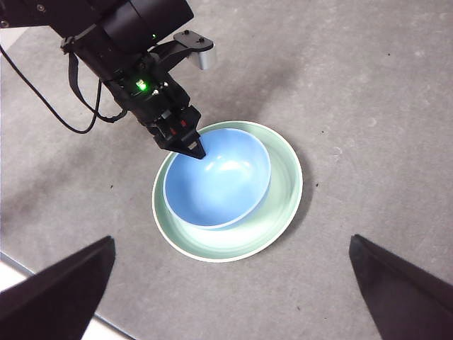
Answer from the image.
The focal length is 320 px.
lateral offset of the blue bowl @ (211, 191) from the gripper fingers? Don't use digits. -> left three centimetres
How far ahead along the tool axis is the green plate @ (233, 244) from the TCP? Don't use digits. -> twenty-three centimetres
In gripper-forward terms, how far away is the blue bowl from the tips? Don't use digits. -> twenty-nine centimetres
